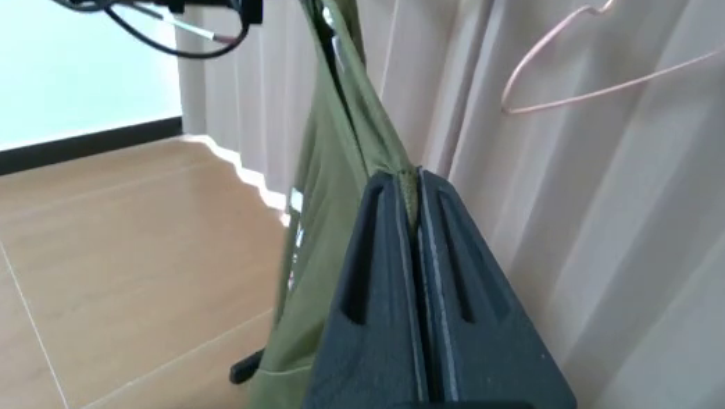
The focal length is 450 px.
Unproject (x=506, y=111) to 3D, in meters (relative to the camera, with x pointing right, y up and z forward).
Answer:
(0.254, 0.162, 0.788)

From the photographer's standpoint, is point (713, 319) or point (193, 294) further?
point (193, 294)

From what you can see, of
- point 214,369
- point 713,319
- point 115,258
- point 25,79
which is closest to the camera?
point 713,319

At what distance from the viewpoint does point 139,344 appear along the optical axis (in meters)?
1.109

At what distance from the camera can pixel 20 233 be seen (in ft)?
4.537

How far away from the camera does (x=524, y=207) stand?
0.866 m

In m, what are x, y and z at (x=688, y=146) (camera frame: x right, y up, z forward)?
(0.479, 0.085, 0.646)

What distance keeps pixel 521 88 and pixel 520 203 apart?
0.222 m

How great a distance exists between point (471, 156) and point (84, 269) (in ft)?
3.621

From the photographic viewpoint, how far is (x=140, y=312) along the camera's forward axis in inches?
46.53

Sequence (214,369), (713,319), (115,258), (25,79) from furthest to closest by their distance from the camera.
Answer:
(25,79), (115,258), (214,369), (713,319)

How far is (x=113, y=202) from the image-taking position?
1.516m

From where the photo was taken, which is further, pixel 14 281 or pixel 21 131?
pixel 21 131

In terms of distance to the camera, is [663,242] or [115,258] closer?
[663,242]

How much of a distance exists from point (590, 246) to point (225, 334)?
0.862 m

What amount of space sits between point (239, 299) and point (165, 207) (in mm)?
491

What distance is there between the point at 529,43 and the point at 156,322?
1065mm

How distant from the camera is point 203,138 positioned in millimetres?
1684

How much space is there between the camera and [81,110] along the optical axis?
5.935ft

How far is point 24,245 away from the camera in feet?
4.402

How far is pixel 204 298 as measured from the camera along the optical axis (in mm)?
1221

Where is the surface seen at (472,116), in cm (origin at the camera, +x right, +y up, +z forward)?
(20.9, 16.5, 84.5)

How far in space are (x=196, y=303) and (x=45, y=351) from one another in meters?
0.345
